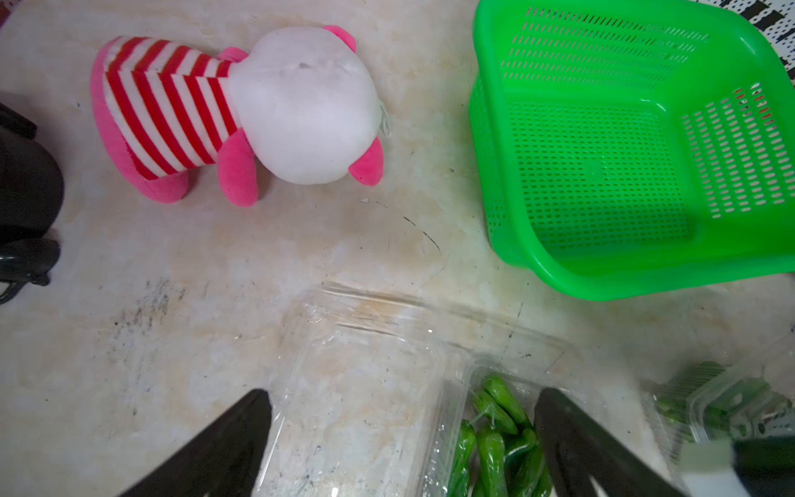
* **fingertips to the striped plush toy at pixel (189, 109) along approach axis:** 14.0 cm
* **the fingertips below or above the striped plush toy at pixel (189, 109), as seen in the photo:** Below
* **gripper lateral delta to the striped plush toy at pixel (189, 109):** Left by 14.0 cm
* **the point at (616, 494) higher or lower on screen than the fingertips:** Lower
